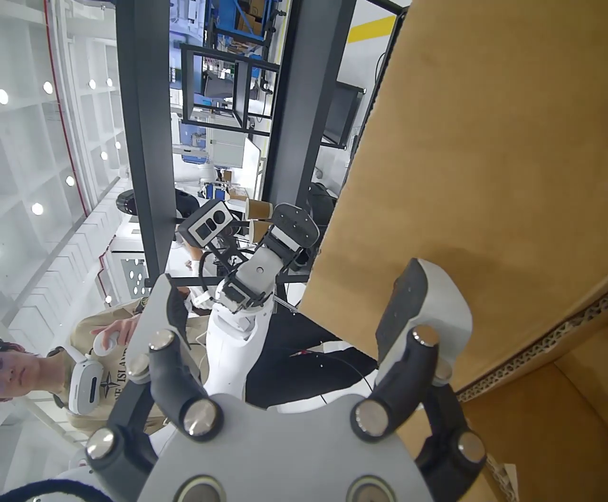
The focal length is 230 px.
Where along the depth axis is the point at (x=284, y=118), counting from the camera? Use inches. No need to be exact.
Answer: about 25in
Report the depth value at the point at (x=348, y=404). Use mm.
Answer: about 59mm
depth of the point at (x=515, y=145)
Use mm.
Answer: about 85mm
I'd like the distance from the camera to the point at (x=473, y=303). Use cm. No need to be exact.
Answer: about 12cm
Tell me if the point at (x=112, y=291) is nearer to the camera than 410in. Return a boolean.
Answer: true
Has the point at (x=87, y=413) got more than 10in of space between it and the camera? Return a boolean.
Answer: true
